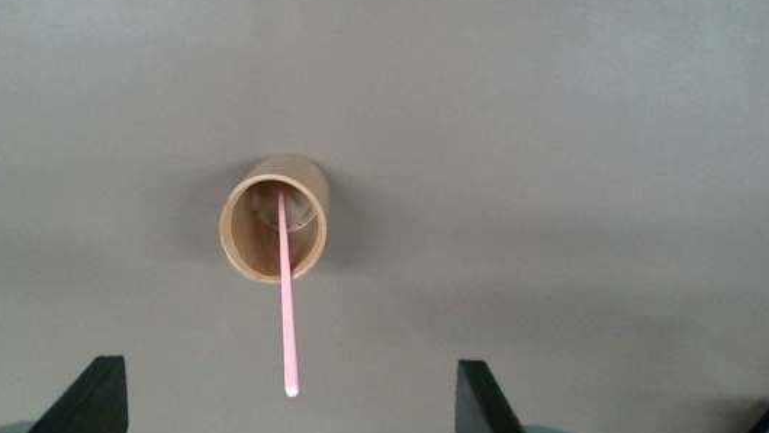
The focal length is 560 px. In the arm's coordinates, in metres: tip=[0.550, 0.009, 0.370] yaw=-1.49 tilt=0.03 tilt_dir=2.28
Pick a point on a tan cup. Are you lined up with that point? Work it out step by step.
Tan cup: at (248, 225)
Spot straight below the gripper: (325, 196)
Gap right in the image ≈ -0.066 m
Gap up in the image ≈ -0.031 m
Image right, in the arm's axes = (cos(yaw), sin(yaw)) = (cos(-1.49), sin(-1.49)) = (0.081, -0.997)
Image up, in the arm's axes = (-sin(yaw), cos(yaw)) = (0.997, 0.081)
Move = gap right * image right + gap up * image up = -0.066 * (0.081, -0.997) + (-0.031) * (0.997, 0.081) = (-0.036, 0.063) m
Target = tip + move = (0.550, 0.009) + (-0.036, 0.063) = (0.514, 0.072) m
Distance to move = sqrt((-0.036)^2 + 0.063^2) = 0.073 m
Lined up (within 0.02 m)? 0.073 >= 0.02, so no
